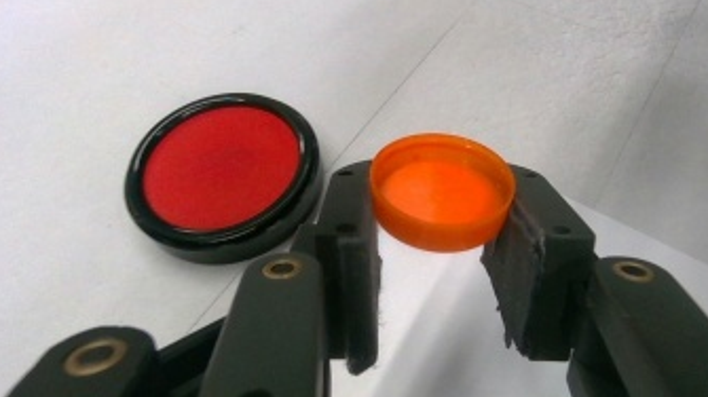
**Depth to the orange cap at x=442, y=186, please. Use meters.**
0.083 meters or so.

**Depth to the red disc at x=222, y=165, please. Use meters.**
0.163 meters or so.

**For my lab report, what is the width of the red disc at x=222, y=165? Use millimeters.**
About 56 millimeters, judging by the image.

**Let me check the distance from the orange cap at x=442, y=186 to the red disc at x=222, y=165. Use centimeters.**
I'd say 10.8 centimeters.

